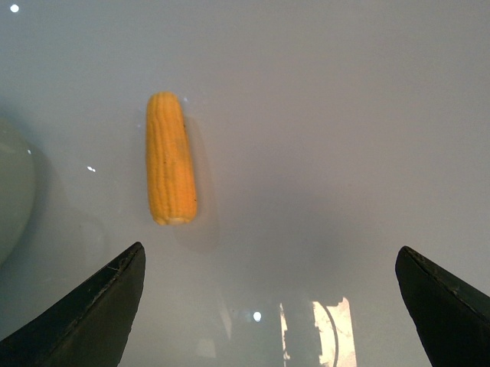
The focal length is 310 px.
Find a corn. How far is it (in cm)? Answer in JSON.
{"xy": [170, 158], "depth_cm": 32.0}
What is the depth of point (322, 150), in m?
0.358
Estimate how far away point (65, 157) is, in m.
0.402
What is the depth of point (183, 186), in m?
0.316
